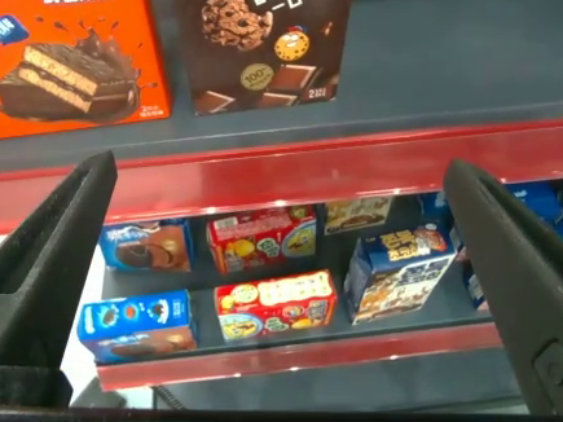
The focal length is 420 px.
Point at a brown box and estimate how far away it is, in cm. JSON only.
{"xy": [262, 3], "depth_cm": 20.4}
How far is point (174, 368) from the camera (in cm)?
56.5
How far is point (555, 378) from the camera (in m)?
0.078
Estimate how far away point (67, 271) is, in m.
0.094
